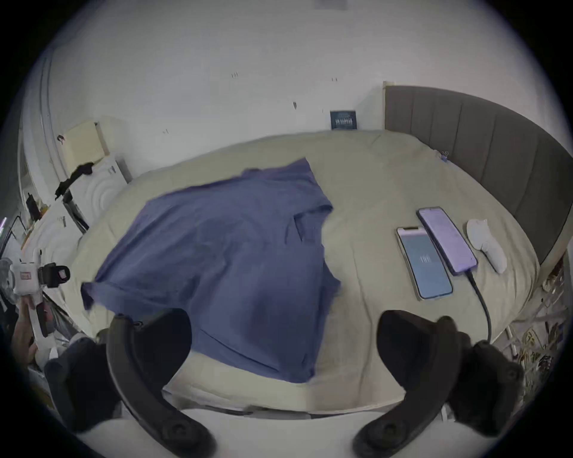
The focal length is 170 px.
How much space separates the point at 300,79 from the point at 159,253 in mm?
1143

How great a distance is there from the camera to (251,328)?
17.9 cm

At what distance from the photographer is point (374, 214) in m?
0.314

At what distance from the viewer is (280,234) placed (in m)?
0.301

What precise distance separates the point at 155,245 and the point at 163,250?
0.144ft

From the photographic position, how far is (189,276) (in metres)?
0.255

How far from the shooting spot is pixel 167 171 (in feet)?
2.894

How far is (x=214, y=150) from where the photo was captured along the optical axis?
42.54 inches

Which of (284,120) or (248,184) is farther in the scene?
(284,120)

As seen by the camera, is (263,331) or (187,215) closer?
(263,331)

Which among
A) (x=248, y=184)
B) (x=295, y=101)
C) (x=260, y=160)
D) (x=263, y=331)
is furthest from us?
(x=295, y=101)

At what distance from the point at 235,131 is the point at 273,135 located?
0.888 feet

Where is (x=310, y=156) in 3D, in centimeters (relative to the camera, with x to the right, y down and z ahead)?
(8.5, -25.9, 56.7)

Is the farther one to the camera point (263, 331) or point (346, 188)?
point (346, 188)

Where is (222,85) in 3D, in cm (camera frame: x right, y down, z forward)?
(-41.0, -92.5, 77.6)

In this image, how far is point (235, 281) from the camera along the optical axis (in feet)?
0.771

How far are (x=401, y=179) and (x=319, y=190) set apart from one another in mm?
239

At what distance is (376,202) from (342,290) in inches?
8.73

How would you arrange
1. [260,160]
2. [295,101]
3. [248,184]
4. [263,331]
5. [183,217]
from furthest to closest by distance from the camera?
[295,101]
[260,160]
[248,184]
[183,217]
[263,331]

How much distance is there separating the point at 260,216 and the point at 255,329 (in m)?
0.223

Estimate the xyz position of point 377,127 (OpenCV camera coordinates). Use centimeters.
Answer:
(63.9, -71.7, 94.8)

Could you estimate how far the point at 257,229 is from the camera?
0.319m

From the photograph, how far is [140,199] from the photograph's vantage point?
2.033 feet
